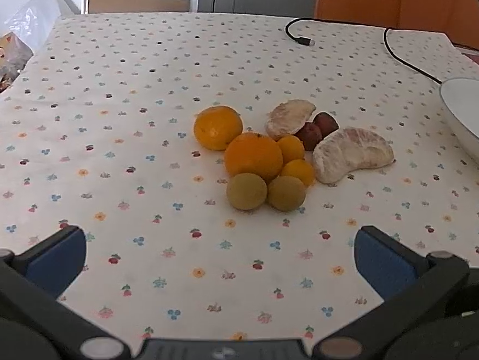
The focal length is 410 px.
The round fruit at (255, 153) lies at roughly twenty-nine centimetres from the camera.
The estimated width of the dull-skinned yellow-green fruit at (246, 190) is three centimetres.
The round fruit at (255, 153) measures three centimetres across.
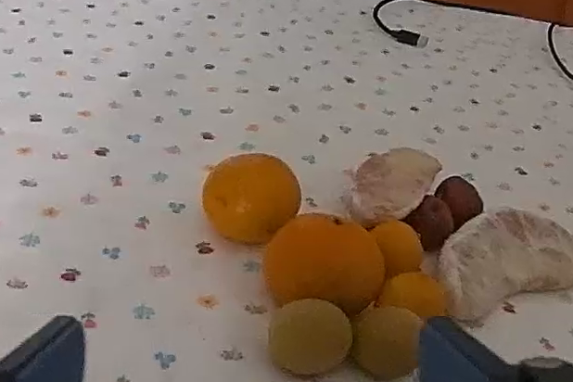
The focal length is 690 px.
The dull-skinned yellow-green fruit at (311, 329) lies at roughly twenty-two centimetres from the camera.
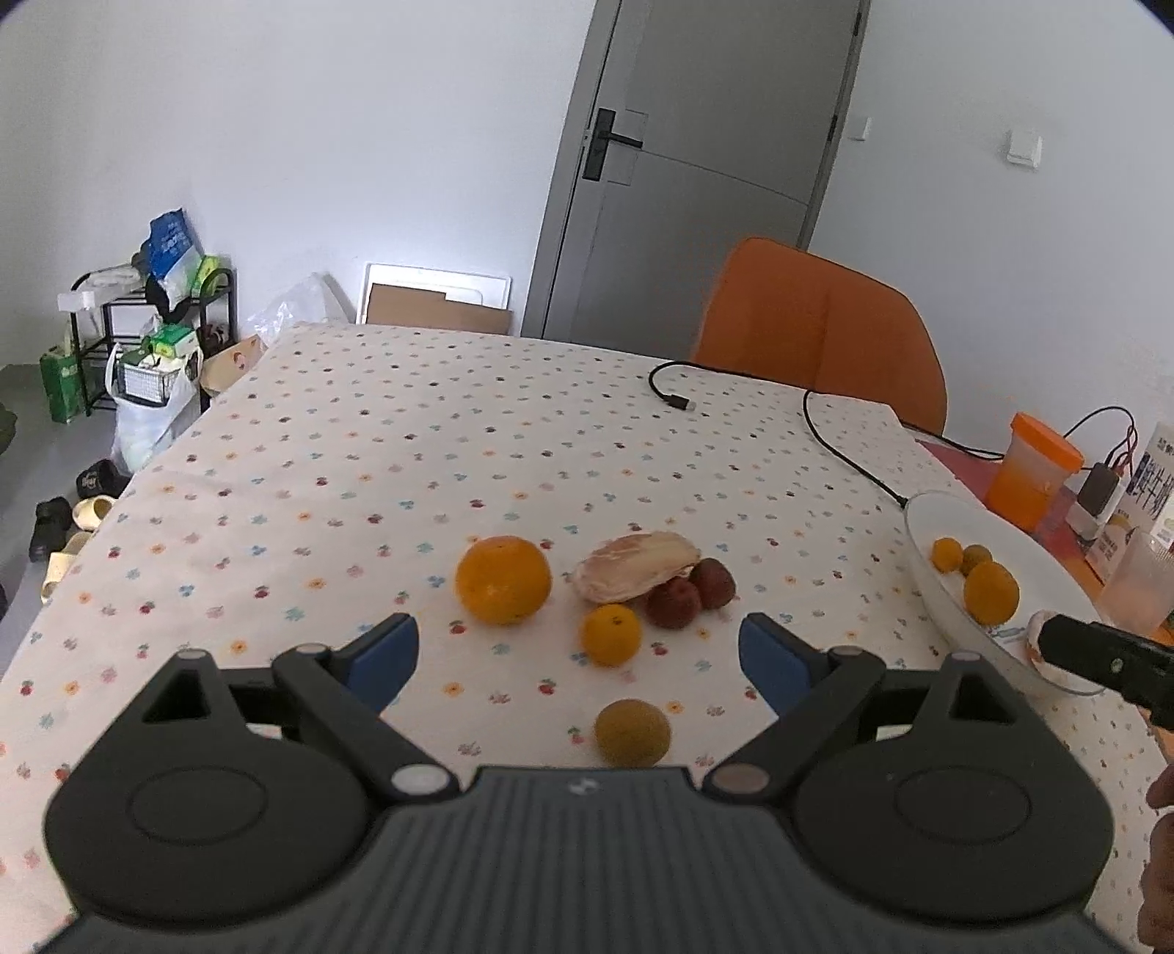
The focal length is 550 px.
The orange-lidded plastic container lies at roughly forty-three centimetres from the camera.
